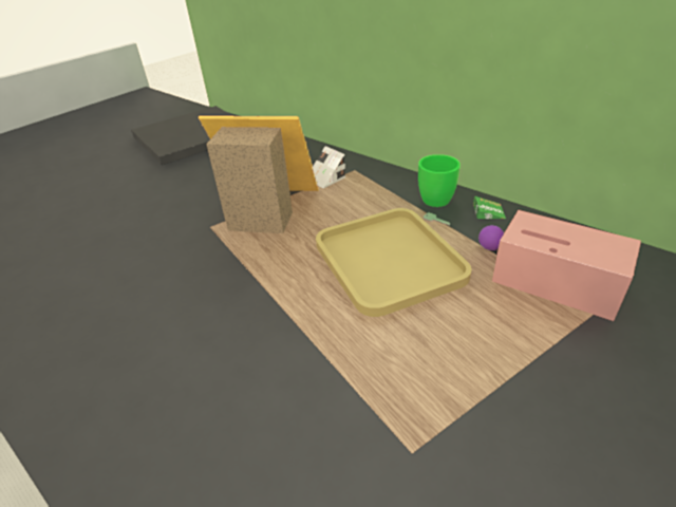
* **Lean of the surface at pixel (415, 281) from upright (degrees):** 90
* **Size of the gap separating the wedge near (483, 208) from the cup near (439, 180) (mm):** 37
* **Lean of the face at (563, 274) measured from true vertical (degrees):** 0
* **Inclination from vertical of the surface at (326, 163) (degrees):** 49
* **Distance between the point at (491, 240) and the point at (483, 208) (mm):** 116
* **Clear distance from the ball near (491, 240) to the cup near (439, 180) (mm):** 114
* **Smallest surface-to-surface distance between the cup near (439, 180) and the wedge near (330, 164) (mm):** 164
